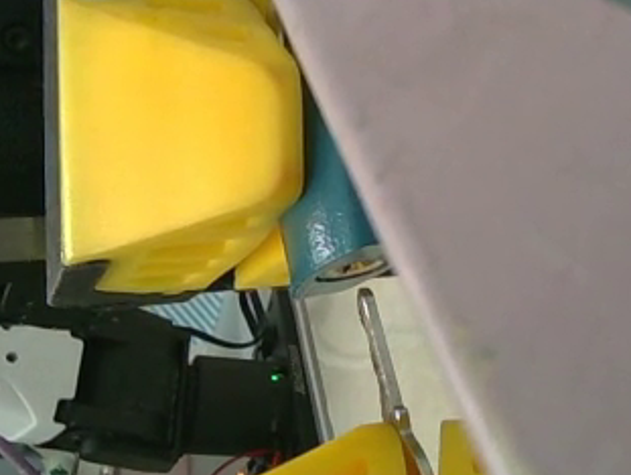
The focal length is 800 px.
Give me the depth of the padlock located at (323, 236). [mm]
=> 90 mm
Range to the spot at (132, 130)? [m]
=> 0.095 m
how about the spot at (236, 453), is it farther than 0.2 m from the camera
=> yes
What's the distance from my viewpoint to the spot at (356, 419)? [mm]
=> 428 mm
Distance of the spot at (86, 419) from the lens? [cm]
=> 46.4 cm
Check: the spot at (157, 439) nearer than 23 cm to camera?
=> no
